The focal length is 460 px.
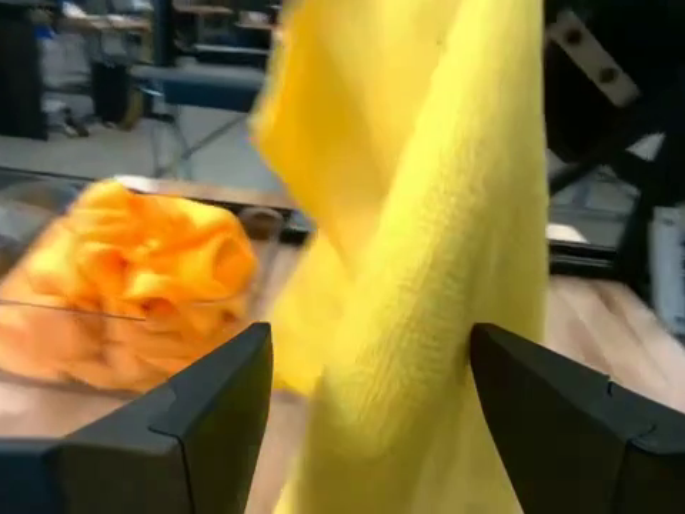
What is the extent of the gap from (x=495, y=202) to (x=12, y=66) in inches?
167.47

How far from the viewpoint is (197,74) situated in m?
0.896

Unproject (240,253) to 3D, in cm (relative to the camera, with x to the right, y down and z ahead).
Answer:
(-7.9, -0.3, 35.4)

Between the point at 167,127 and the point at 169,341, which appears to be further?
the point at 167,127

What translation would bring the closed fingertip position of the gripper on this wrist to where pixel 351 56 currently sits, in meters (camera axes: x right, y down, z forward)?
(-0.005, -0.078, 0.023)

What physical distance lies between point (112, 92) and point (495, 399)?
449.9 centimetres

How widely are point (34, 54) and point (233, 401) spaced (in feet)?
13.638

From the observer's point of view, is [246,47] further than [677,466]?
Yes

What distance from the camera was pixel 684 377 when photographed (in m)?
0.446

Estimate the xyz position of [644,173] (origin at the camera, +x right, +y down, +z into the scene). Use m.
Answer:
(0.360, -0.100, 0.555)

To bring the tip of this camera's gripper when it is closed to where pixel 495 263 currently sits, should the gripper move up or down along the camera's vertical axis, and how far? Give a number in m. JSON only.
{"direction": "up", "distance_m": 0.019}

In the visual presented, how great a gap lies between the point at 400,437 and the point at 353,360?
0.75 inches

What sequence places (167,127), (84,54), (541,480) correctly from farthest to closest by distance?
(84,54) → (167,127) → (541,480)

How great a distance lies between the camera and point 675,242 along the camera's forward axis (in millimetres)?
550

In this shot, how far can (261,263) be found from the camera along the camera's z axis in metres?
0.543

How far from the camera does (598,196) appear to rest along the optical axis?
11.628 ft

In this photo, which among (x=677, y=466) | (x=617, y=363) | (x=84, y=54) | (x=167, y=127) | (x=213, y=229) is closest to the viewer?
(x=677, y=466)

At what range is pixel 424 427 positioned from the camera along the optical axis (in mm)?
100

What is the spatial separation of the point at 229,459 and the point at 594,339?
0.504 m

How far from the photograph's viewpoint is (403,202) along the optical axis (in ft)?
0.325

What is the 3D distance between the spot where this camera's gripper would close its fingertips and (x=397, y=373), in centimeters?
1.5

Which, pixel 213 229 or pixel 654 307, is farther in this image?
pixel 654 307

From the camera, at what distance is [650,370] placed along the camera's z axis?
17.71 inches

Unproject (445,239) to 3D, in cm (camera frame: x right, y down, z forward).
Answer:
(2.1, -0.4, 9.5)

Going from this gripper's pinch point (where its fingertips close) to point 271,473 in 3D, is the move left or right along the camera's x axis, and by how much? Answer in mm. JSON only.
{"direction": "left", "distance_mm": 55}

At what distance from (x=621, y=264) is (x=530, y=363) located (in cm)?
61.8

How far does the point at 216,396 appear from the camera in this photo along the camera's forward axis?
6.8 centimetres
